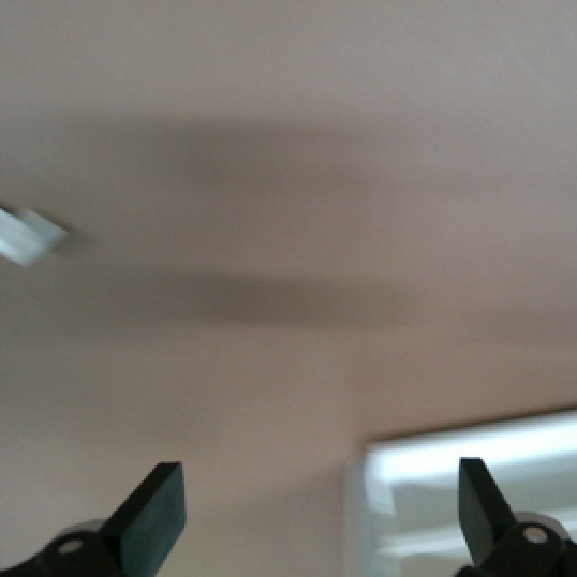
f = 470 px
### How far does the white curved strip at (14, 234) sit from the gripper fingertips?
approximately 25.9 centimetres

